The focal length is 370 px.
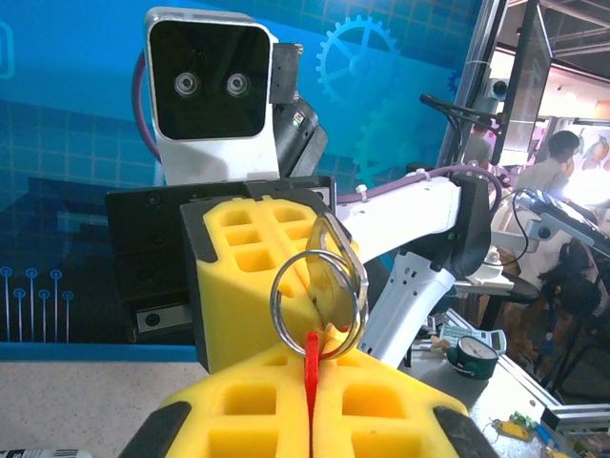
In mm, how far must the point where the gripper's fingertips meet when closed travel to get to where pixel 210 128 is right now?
93

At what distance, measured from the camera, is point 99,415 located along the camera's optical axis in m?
0.530

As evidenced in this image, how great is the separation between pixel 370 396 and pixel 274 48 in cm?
12.4

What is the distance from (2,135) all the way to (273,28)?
0.441 meters

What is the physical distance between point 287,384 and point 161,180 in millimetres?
611

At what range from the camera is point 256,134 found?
14.8 centimetres

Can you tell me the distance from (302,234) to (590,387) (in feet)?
9.475

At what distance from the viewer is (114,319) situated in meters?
0.680

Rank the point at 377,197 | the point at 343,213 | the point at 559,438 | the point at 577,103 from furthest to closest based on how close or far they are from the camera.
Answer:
the point at 577,103, the point at 559,438, the point at 377,197, the point at 343,213

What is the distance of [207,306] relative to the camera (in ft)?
0.327

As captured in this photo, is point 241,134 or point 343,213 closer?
point 241,134

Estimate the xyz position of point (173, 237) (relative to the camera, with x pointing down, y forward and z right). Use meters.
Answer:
(0.003, 0.145, -0.051)

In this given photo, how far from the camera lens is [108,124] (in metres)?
0.575

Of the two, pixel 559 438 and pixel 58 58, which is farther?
pixel 559 438

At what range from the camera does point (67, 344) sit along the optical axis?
670 millimetres

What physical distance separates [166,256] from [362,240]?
202mm

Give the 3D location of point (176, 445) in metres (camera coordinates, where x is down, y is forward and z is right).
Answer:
(0.032, 0.054, -0.019)

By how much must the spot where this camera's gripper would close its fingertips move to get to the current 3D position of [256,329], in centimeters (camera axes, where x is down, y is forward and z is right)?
(-0.9, 0.1, -1.3)

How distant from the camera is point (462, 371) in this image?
771 millimetres

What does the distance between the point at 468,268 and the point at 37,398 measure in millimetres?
626

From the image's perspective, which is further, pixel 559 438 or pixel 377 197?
pixel 559 438

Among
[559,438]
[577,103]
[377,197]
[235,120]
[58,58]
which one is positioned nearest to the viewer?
[235,120]

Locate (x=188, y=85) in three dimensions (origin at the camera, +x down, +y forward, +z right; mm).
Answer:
(-49, 127, -40)

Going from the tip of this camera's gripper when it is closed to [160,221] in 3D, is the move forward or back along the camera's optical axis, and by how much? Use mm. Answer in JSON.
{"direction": "forward", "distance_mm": 49}

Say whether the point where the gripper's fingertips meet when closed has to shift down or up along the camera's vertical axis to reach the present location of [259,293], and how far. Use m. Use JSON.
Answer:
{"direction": "up", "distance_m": 0.018}

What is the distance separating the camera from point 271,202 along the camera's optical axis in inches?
5.23

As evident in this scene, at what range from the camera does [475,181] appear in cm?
38.5
